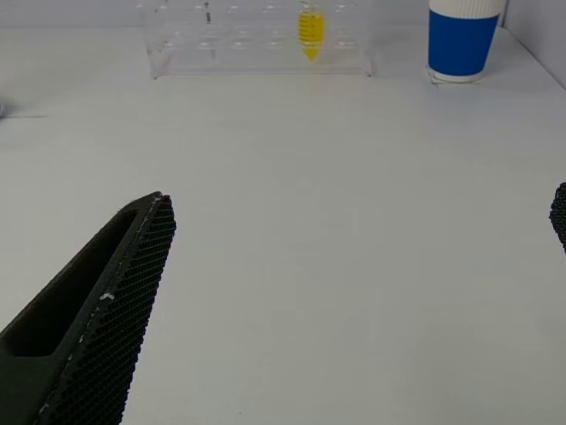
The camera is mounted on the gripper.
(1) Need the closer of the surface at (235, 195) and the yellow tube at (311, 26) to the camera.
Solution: The surface at (235, 195).
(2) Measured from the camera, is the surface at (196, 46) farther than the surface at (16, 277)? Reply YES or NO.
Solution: YES.
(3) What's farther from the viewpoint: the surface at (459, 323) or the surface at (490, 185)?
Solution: The surface at (490, 185).
